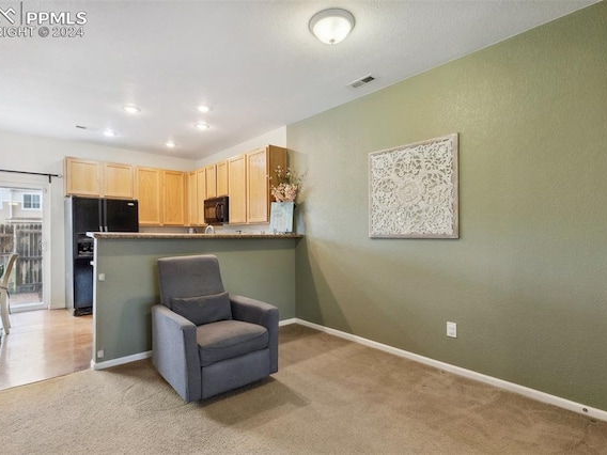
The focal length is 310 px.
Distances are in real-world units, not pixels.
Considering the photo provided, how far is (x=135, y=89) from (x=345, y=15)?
2.32 metres

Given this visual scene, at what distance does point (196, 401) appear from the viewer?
2.23 meters

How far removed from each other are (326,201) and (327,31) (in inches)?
78.4

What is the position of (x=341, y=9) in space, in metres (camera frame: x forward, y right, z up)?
(2.10, 0.25, 1.48)

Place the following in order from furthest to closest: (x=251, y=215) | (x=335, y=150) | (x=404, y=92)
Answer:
(x=251, y=215) → (x=335, y=150) → (x=404, y=92)

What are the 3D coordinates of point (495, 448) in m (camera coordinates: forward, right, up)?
(1.82, 1.10, -1.27)

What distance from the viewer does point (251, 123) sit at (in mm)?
4351

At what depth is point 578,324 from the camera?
2.21 metres

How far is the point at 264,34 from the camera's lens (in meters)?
2.35

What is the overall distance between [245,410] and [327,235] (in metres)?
2.22

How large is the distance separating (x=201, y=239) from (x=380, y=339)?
2.21m

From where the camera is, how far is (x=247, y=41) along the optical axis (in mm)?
2423

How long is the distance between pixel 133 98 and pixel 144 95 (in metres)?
0.19

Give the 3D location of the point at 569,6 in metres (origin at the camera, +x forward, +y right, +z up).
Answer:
(2.15, 1.80, 1.50)

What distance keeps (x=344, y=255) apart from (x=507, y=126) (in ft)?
6.55

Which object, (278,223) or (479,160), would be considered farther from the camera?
(278,223)

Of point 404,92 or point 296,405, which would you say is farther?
point 404,92

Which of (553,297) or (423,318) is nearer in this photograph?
(553,297)

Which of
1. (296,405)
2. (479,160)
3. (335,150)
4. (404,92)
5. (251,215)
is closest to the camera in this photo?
(296,405)

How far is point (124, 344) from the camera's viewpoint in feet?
9.40

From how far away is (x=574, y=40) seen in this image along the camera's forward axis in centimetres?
220

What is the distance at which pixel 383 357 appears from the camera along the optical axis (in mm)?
3126

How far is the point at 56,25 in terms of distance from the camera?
220 centimetres
